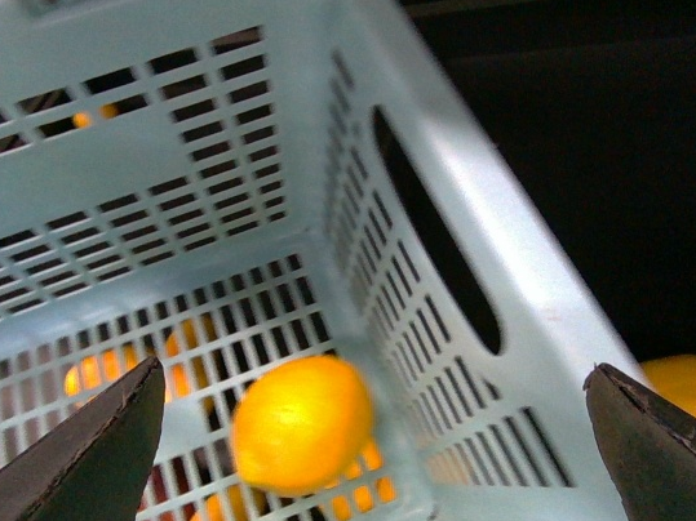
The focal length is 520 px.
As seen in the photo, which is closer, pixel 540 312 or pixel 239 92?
pixel 540 312

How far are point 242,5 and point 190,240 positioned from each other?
154mm

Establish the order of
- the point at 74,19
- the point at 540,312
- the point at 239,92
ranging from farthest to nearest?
the point at 239,92 → the point at 74,19 → the point at 540,312

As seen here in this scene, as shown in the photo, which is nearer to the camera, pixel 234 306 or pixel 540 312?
pixel 540 312

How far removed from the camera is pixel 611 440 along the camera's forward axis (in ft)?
0.307

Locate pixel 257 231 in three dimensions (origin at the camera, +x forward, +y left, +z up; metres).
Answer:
(0.342, 0.060, 0.019)

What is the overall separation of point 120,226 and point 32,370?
123 mm

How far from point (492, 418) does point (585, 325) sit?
2.67 inches

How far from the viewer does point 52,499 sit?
2.54 inches

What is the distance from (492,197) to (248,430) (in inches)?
7.13

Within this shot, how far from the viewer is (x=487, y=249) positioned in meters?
0.152

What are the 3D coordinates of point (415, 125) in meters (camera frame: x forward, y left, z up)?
(0.172, -0.022, 0.045)

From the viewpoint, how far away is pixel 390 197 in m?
0.213

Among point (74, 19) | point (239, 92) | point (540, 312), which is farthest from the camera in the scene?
point (239, 92)

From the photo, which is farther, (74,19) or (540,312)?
(74,19)

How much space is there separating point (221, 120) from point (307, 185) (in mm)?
71

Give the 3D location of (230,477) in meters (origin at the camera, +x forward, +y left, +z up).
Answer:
(0.296, 0.069, -0.127)

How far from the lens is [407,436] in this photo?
11.93 inches

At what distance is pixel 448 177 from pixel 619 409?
0.088 metres

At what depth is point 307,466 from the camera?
0.839ft

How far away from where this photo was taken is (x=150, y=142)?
249mm

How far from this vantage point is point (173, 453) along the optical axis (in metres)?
0.302

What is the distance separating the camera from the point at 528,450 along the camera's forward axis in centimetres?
18.1
